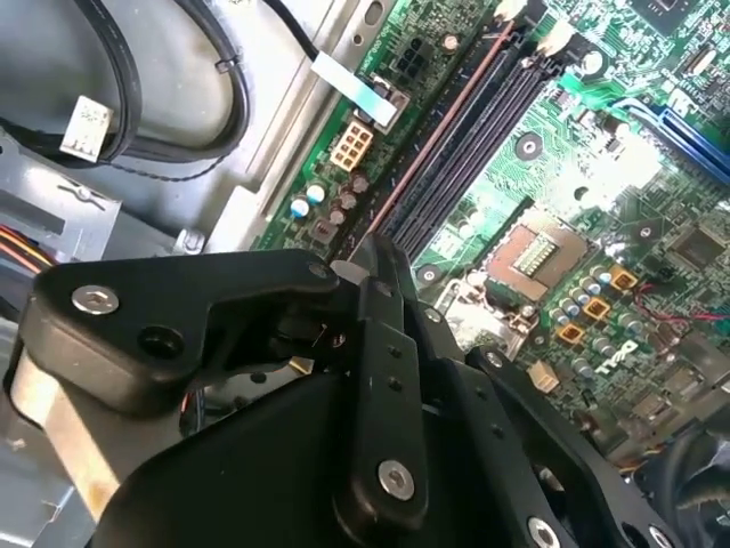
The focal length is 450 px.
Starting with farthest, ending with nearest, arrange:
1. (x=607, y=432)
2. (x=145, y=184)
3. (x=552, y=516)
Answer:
(x=607, y=432)
(x=145, y=184)
(x=552, y=516)

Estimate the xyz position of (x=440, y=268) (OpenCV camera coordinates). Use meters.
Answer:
(0.038, -0.002, 0.225)

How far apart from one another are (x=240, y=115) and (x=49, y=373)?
0.158 meters

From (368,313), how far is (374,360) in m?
0.021

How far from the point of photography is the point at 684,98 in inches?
7.40

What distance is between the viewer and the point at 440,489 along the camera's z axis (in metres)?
0.071

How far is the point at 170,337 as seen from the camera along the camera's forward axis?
0.072 meters

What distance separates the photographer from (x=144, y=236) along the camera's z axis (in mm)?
208

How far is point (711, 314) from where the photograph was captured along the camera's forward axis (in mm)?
237

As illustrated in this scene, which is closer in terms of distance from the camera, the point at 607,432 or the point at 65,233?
the point at 65,233

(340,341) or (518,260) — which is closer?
(340,341)

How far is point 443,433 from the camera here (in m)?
0.085

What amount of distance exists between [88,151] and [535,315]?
222 millimetres

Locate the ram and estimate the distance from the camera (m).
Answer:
[439, 130], 0.161 m

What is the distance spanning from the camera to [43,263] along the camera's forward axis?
0.678 ft

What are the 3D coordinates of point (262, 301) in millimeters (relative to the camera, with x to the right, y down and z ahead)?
(-21, 6, 95)

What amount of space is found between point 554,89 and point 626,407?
7.58 inches

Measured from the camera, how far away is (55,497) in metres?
0.107
